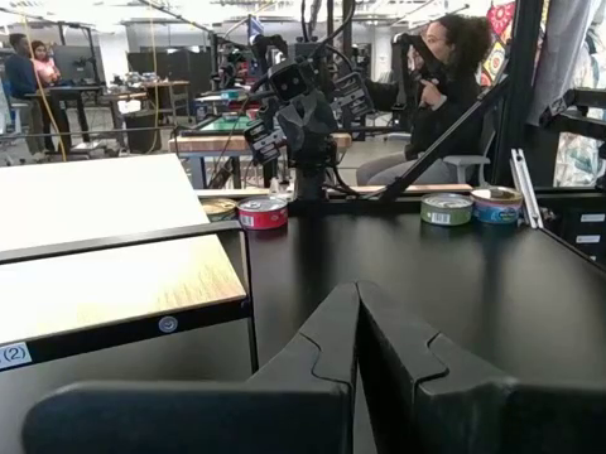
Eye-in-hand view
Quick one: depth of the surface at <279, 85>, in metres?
Around 0.575 m

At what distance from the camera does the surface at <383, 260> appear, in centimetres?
Around 56.3 cm

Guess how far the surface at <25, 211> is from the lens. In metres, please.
Around 0.325 m

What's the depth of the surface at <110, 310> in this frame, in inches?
Around 7.2 in

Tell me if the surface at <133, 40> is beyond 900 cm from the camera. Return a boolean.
False

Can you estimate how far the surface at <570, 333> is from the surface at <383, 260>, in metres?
Around 0.239 m

